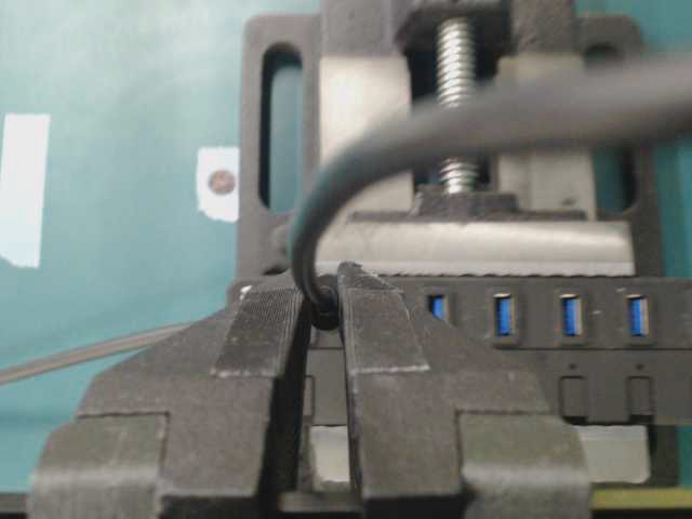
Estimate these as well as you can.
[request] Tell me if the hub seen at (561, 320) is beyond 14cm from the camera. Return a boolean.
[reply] True
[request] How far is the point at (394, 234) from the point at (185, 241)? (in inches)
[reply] Just about 3.8in.
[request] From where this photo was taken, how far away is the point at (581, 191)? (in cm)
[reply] 25.0cm from the camera.
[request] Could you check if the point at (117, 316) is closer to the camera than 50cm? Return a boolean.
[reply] True
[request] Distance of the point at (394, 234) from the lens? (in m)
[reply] 0.221m.
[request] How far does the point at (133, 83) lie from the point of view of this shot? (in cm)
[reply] It's about 28.8cm away.
